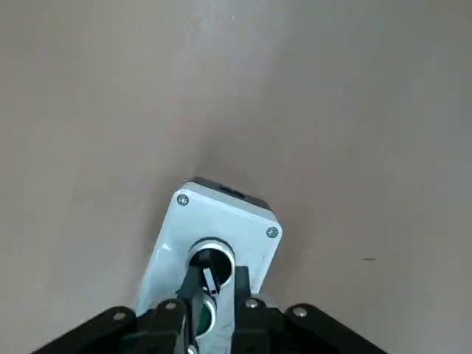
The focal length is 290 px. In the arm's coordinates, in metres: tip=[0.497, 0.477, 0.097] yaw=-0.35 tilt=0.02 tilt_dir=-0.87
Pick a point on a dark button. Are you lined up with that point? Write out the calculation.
Dark button: at (211, 250)
Where the gripper would land: (221, 272)
Error right in the image ≈ -0.007 m
Error up in the image ≈ 0.012 m
Image right, in the arm's axes = (cos(yaw), sin(yaw)) = (cos(-0.35), sin(-0.35)) = (0.939, -0.343)
Image up, in the arm's axes = (-sin(yaw), cos(yaw)) = (0.343, 0.939)
Move = error right × image right + error up × image up = -0.007 × (0.939, -0.343) + 0.012 × (0.343, 0.939) = (-0.002, 0.014) m
Goal = tip + move = (0.497, 0.477) + (-0.002, 0.014) = (0.495, 0.491) m
Length of the move = √((-0.002)² + 0.014²) = 0.014 m
Lined up (within 0.02 m)? 0.014 < 0.02, so yes
